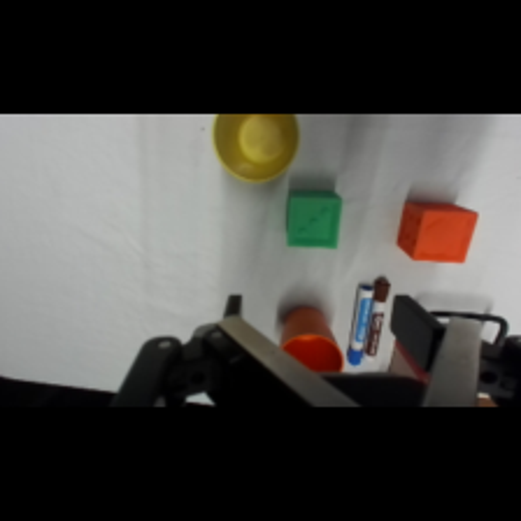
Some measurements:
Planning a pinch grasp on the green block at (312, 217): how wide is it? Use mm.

52

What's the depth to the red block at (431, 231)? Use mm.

298

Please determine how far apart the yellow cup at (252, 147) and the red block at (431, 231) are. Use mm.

218

